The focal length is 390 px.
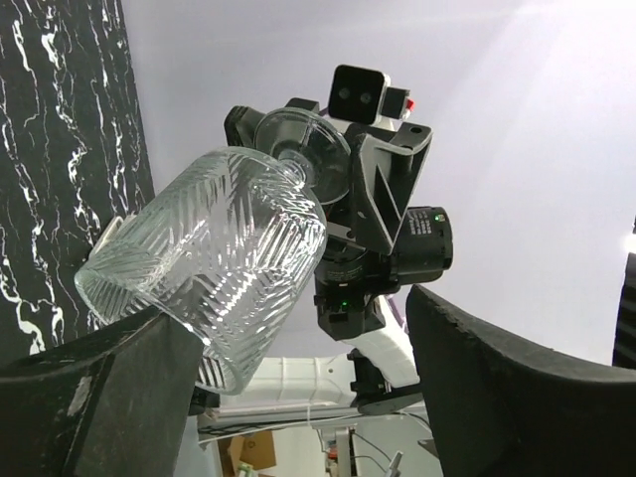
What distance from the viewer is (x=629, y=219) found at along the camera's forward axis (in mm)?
775

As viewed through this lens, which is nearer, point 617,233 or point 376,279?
point 376,279

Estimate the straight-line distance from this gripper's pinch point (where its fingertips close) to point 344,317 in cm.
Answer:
22.2

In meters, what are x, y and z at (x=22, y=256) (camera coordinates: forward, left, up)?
(0.395, 0.296, -0.016)

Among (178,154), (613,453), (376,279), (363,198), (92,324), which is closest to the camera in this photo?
(613,453)

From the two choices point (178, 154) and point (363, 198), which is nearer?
point (363, 198)

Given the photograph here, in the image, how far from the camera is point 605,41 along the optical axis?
700mm

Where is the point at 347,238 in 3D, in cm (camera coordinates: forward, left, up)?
(24.6, -2.3, 0.2)

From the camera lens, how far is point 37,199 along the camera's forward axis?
1.395 ft

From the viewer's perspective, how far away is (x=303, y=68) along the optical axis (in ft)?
2.450

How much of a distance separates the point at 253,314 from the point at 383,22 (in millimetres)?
756

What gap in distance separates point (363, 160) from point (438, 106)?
64.2 cm

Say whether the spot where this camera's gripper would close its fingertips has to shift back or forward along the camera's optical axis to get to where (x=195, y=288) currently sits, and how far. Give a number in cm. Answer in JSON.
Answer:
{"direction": "back", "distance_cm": 3.7}

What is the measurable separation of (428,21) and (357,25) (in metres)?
0.132

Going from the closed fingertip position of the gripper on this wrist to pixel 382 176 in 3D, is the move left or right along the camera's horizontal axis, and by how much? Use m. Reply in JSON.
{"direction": "right", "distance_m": 0.040}

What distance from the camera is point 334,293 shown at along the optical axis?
14.18 inches

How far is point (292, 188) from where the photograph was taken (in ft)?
0.467

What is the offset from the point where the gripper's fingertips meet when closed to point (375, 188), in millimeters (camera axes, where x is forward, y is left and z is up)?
(60, -36, 47)

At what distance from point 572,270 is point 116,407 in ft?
3.069

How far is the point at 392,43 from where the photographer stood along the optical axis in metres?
0.727

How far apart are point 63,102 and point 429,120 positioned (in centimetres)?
60.0

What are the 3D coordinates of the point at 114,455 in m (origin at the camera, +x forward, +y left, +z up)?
(0.083, 0.042, -0.046)

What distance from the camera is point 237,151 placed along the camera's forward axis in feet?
0.470

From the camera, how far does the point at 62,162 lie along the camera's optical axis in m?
0.475

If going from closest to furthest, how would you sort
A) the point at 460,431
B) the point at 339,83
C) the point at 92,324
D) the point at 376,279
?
the point at 460,431, the point at 339,83, the point at 376,279, the point at 92,324

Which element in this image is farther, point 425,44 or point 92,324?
point 425,44

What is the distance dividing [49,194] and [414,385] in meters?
0.516
